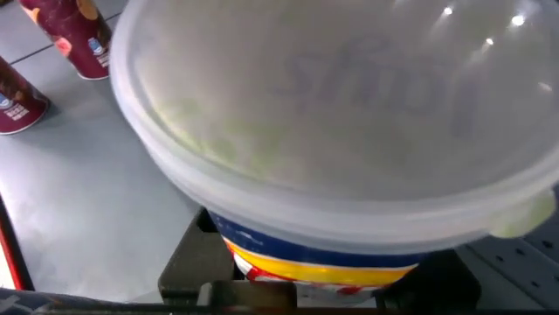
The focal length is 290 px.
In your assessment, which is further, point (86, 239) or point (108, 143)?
point (108, 143)

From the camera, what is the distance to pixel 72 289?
0.233m

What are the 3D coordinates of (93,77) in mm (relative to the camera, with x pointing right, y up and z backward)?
(-233, 101, -362)

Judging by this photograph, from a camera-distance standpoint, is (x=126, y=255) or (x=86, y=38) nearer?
(x=126, y=255)

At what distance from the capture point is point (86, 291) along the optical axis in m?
0.231

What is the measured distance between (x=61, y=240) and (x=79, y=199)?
0.040 meters

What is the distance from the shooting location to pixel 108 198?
0.913 ft

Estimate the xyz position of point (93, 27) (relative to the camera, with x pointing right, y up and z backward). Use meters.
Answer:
(-0.205, 0.144, -0.317)

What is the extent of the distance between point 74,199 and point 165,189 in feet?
0.292

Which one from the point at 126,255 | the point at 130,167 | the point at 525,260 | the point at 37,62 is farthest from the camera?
the point at 37,62

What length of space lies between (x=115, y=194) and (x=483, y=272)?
332 millimetres

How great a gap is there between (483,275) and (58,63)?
553 millimetres

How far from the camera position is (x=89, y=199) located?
279mm

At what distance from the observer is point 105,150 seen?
1.023 ft

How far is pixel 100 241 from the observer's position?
0.255m

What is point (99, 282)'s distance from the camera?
0.235 meters

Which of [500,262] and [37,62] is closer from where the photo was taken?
[500,262]

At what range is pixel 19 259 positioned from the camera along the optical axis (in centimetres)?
25.1

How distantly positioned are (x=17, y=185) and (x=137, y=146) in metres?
0.122

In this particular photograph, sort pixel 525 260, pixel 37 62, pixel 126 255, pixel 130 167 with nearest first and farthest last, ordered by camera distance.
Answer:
pixel 525 260
pixel 126 255
pixel 130 167
pixel 37 62

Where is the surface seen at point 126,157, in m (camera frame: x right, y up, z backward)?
(-0.161, 0.000, -0.305)

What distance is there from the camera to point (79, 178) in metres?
0.293

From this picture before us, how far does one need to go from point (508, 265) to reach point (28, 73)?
583 millimetres
